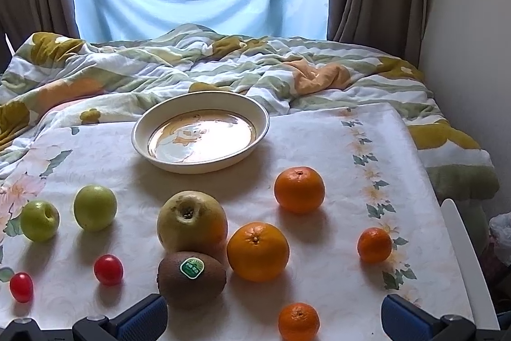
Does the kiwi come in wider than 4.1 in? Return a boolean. False
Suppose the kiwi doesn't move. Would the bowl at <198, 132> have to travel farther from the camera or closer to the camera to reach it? Closer
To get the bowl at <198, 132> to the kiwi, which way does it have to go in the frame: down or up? Down
